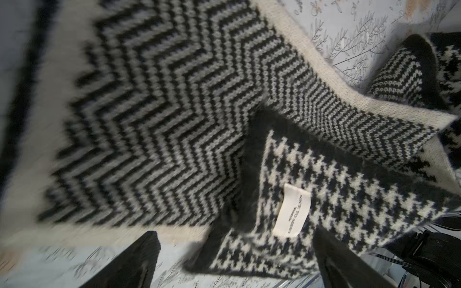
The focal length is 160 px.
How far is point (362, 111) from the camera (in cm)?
21.3
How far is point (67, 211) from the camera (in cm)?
10.3
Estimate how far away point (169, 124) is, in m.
0.116
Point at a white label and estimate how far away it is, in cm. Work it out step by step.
Position in the image: (291, 212)
Opposite edges: (286, 237), (299, 187)
Apparent span = √((299 - 286)² + (237 - 187)²) = 52 px
Real span ≈ 5.1 cm
Distance = focal length × real span / apparent span = 160 × 5.1 / 52 = 15.7 cm
